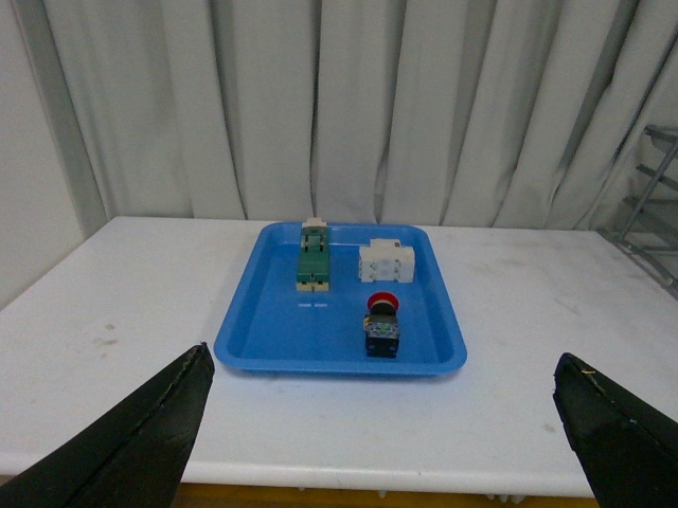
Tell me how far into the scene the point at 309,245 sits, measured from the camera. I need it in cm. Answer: It's 61.1 centimetres away.
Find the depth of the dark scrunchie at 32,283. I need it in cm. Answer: I don't see a dark scrunchie.
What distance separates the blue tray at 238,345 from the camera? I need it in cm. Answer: It's about 46.7 centimetres away.
